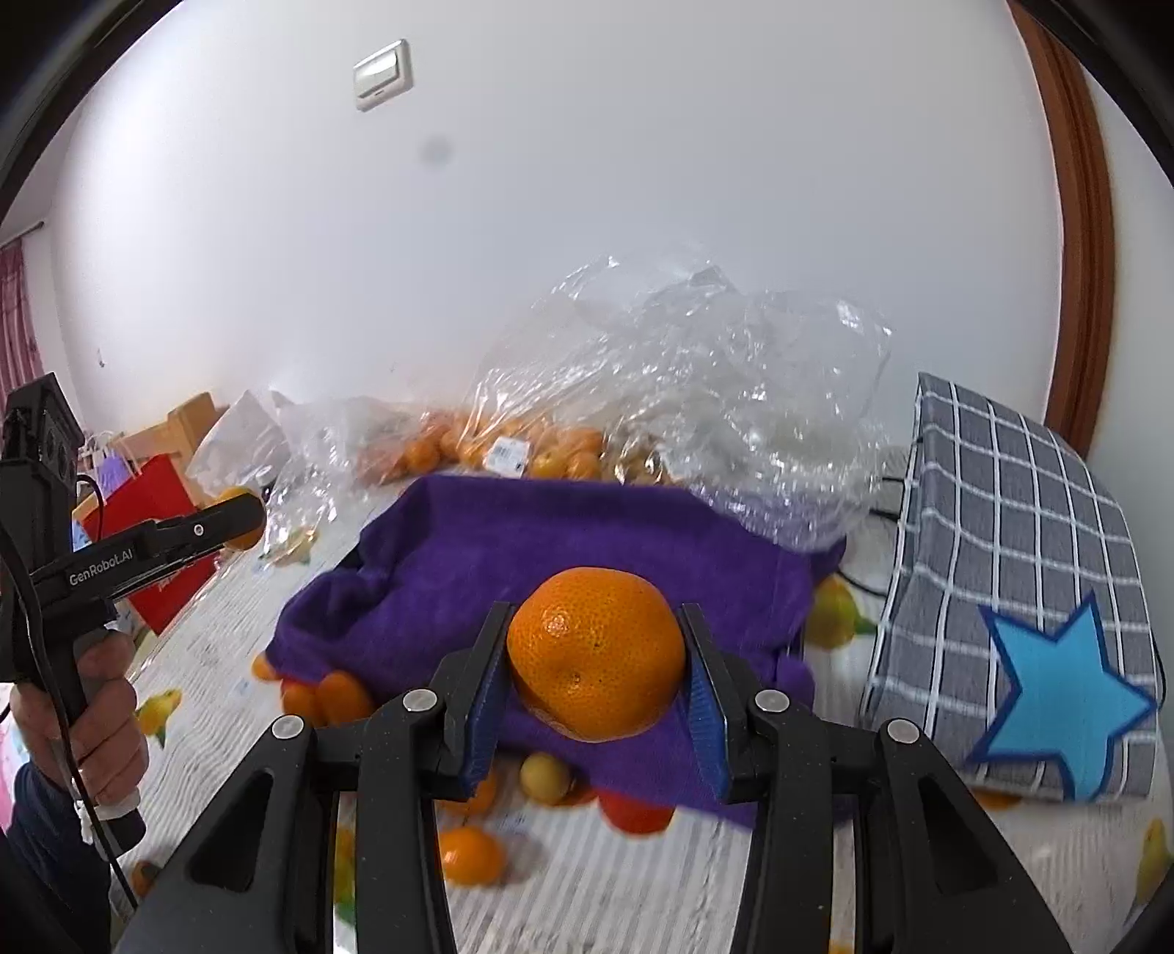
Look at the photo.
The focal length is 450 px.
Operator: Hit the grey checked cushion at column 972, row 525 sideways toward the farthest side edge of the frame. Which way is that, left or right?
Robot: left
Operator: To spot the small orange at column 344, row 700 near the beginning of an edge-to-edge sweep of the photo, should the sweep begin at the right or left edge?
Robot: left
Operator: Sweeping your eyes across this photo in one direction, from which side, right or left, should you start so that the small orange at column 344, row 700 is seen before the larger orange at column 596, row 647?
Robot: left
